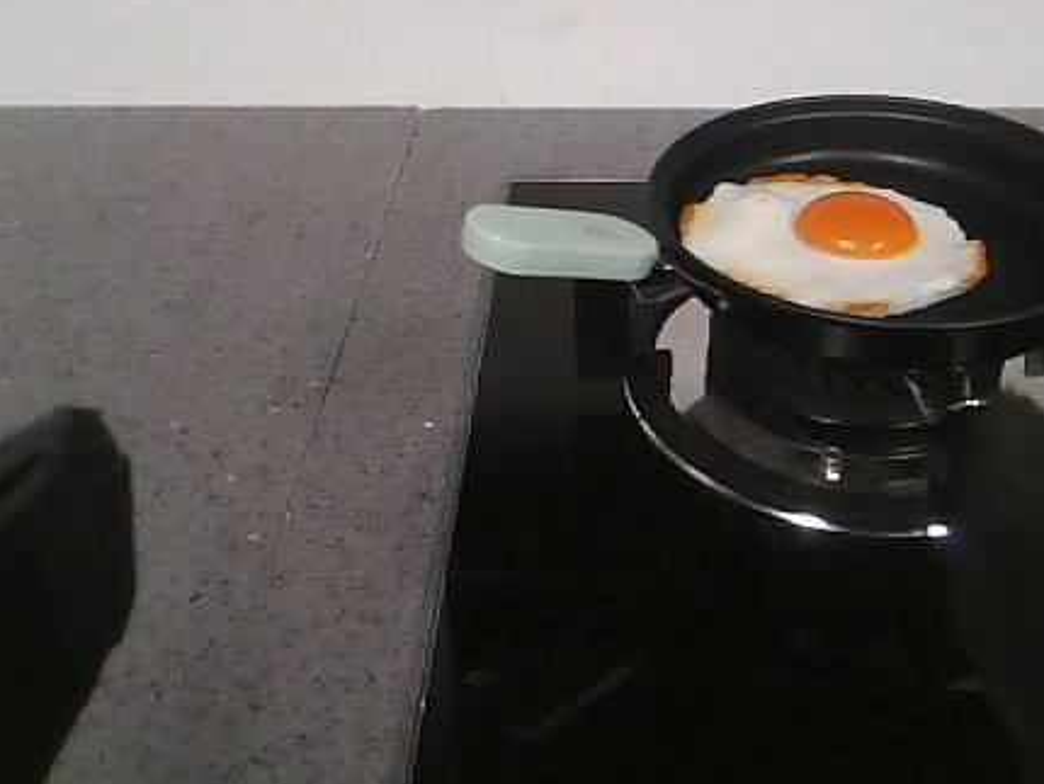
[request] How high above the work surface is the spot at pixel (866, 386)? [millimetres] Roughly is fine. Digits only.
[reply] 40
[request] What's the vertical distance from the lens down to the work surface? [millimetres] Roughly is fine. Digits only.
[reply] 298
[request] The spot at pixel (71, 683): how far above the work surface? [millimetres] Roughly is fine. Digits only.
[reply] 222
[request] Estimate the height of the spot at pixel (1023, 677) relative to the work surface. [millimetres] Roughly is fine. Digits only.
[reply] 221
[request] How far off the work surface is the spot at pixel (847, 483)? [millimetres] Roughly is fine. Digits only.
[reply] 17
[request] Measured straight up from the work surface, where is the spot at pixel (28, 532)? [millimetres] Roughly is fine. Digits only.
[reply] 237
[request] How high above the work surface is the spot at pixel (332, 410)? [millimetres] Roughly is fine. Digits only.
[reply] 0
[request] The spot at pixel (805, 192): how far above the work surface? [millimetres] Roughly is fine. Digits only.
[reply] 77
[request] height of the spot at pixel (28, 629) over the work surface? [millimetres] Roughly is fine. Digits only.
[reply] 231
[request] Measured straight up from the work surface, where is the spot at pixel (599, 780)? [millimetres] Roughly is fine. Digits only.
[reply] 0
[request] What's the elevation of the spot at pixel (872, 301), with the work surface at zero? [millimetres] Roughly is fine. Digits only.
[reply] 73
